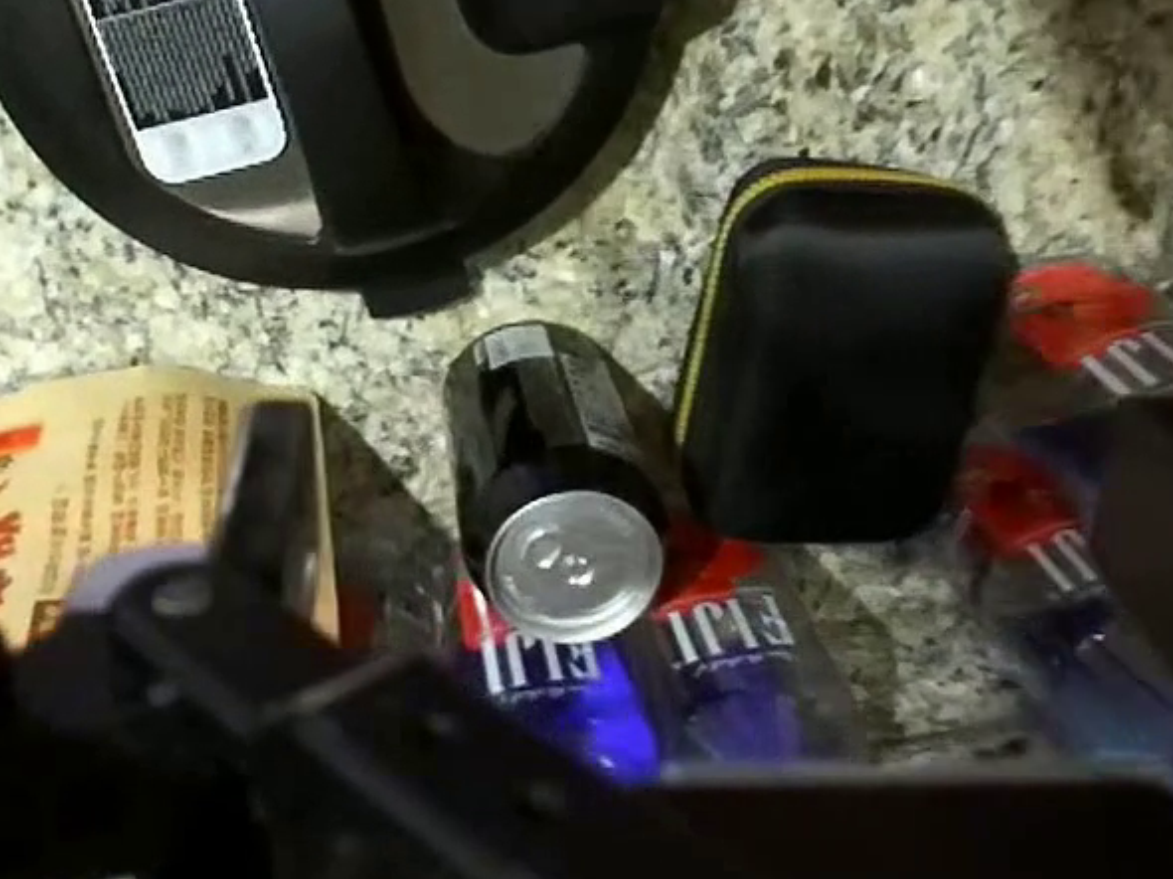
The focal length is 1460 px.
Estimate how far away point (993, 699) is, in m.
0.551
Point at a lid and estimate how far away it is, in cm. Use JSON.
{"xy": [573, 559], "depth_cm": 44.3}
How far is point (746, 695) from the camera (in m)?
0.468
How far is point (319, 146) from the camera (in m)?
0.414
